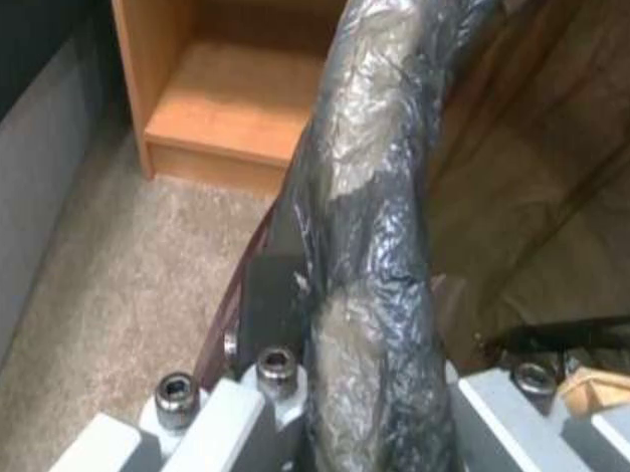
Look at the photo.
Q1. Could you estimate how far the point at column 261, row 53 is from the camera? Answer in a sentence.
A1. The point at column 261, row 53 is at a depth of 75.4 cm.

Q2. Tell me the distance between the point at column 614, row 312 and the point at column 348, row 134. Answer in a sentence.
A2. distance from the point at column 614, row 312 to the point at column 348, row 134 is roughly 24.2 cm

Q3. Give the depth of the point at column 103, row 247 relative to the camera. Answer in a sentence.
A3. The distance between the lens and the point at column 103, row 247 is 61.1 cm.

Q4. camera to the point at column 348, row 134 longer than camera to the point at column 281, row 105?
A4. No.

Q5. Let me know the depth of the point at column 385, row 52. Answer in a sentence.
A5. The camera is separated from the point at column 385, row 52 by 11.5 cm.

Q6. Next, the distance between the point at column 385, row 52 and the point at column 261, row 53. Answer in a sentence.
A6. From the point at column 385, row 52 to the point at column 261, row 53 it is 67.1 cm.

